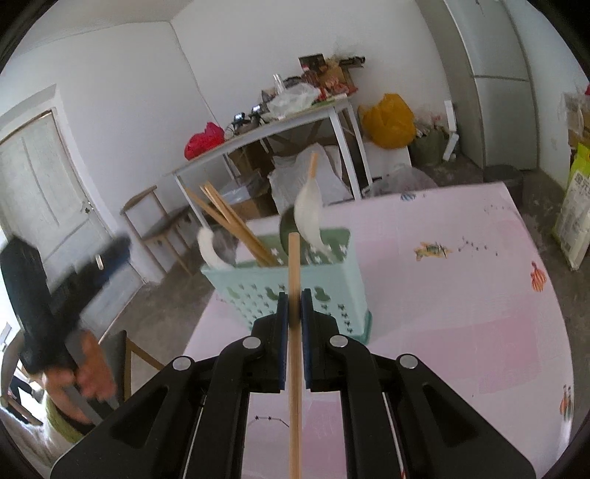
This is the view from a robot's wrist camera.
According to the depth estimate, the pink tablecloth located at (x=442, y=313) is 0.238 m from the camera.
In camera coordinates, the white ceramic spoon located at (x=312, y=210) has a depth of 0.203 m.
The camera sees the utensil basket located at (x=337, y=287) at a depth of 0.202 m.
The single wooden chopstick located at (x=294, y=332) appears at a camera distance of 0.108 m.
